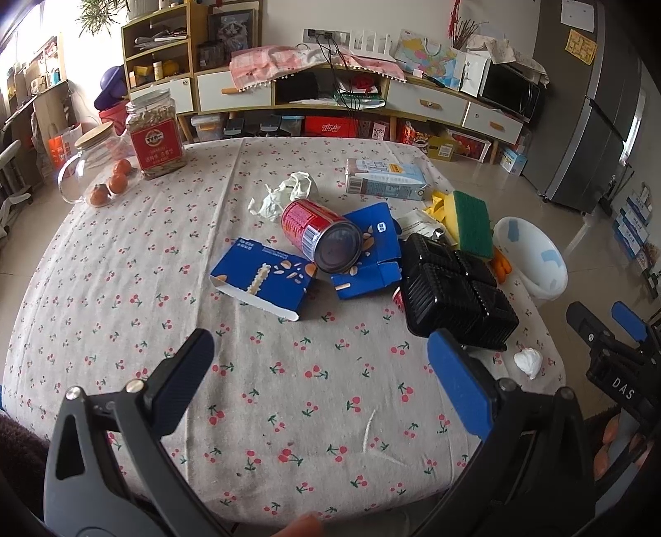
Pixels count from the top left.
Prompt: Checking: how far is the spot at pixel (502,178) from my camera right now, in cm? Number only.
Response: 122.0

Prompt: The spot at pixel (487,103) or the spot at pixel (228,357), farther from camera?
Response: spot at pixel (487,103)

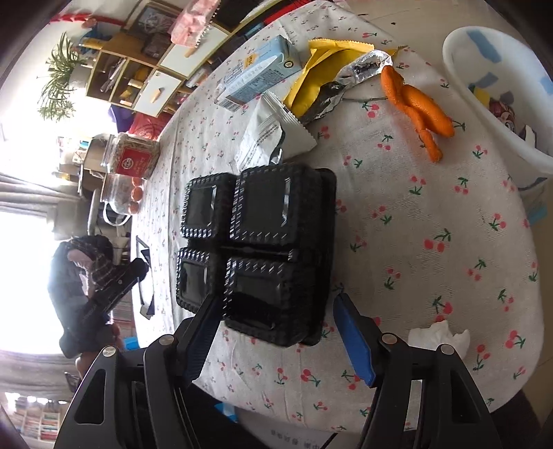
Prompt: Checking: how far is the spot at pixel (365,187) from my camera right now, in cm? Number only.
Response: 13.3

Prompt: The spot at pixel (125,134) or the spot at pixel (406,113), farther from camera?
Response: spot at pixel (125,134)

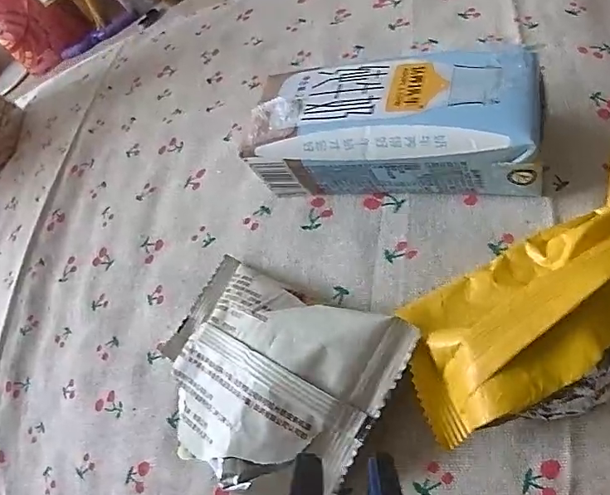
Prompt: Checking: how far is the spot at pixel (60,15) from my camera right now, in cm? Number only.
Response: 126.7

Prompt: The spot at pixel (396,46) or the spot at pixel (574,241), farther from camera?
Response: spot at pixel (396,46)

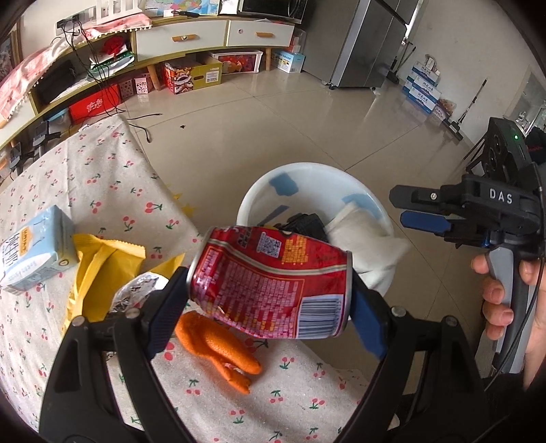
Prompt: Checking: how far is the spot at pixel (430,151) from my camera right now, in cm? Number only.
Response: 110.8

Prompt: The spot at pixel (272,61) or the spot at pixel (153,54), farther from camera?
Response: spot at pixel (272,61)

